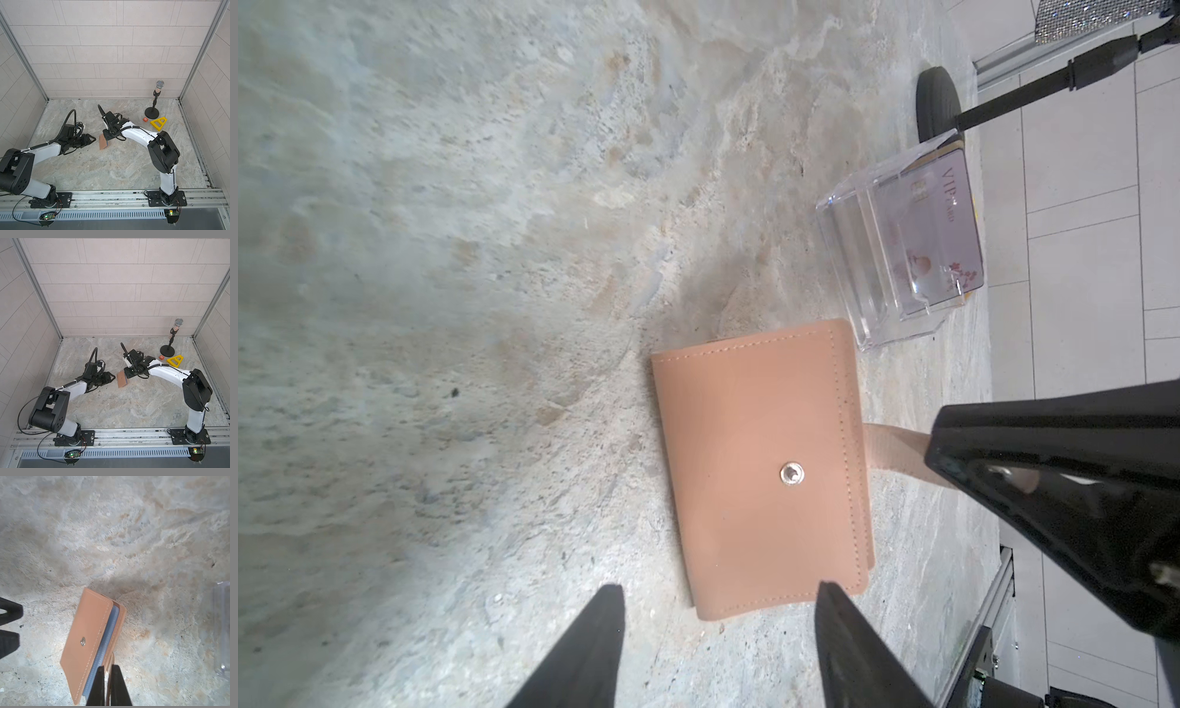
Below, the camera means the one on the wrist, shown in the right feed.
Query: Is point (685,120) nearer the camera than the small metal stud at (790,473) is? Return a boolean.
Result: False
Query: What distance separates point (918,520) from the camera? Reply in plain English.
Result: Point (918,520) has a depth from the camera of 0.349 m.
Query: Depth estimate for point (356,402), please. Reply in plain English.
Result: In this image, the depth of point (356,402) is roughly 0.097 m.
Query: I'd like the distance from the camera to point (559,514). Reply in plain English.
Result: Point (559,514) lies at roughly 0.128 m from the camera.
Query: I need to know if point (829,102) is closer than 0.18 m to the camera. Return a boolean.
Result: False
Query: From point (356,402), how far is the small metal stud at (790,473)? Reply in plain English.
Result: Measured point to point, point (356,402) and the small metal stud at (790,473) are 0.135 m apart.
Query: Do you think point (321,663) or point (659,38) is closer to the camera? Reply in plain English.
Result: Comparing point (321,663) and point (659,38), the smaller distance from the camera belongs to point (321,663).
